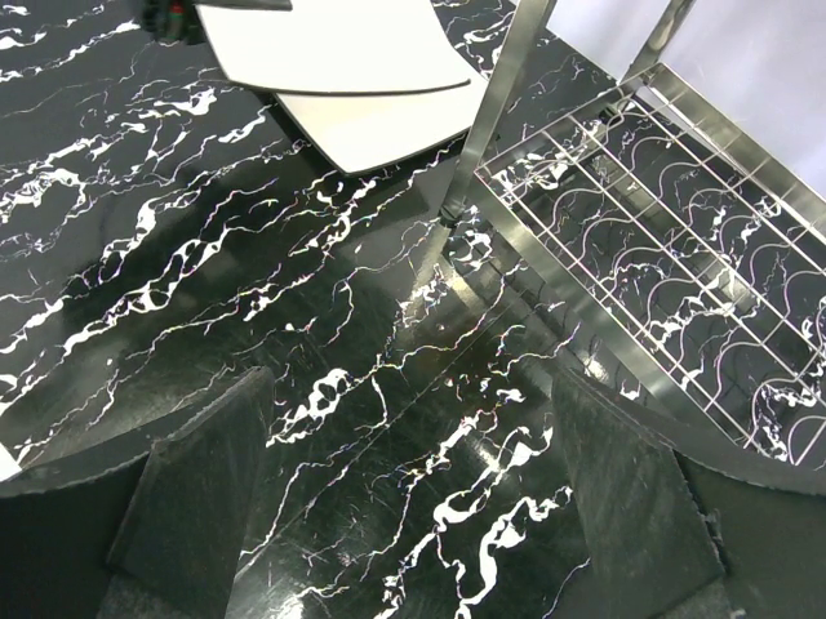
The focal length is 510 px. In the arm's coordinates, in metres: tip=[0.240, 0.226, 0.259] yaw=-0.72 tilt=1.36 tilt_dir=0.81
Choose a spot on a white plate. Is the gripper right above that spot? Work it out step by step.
White plate: pixel (325, 45)
Spot straight below the gripper: (362, 498)
Offset right in the picture ≈ -0.051 m
Offset up in the picture ≈ 0.336 m
Picture right, in the arm's axes = (cos(yaw), sin(yaw)) = (cos(-0.72), sin(-0.72)) = (0.752, -0.659)
Picture up, in the arm's axes = (-sin(yaw), cos(yaw)) = (0.659, 0.752)
Move = offset right * picture right + offset up * picture up = -0.051 * (0.752, -0.659) + 0.336 * (0.659, 0.752) = (0.183, 0.286) m
New position = tip + move = (0.240, 0.226) + (0.183, 0.286) = (0.423, 0.512) m
Length of the move = sqrt(0.183^2 + 0.286^2) = 0.340 m
Lined up (within 0.02 m)? 0.340 >= 0.02, so no
